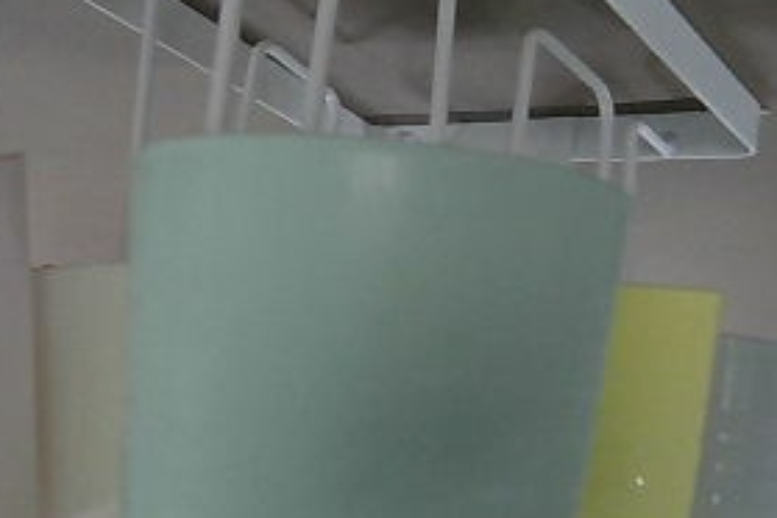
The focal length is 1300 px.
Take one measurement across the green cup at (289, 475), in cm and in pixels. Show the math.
True size ≈ 6.0 cm
Edges: (130, 468), (581, 489)
Size in pixels = √((581 - 130)² + (489 - 468)²) = 451 px
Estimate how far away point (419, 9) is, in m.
0.333
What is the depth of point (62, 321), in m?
0.269
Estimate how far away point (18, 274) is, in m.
0.242
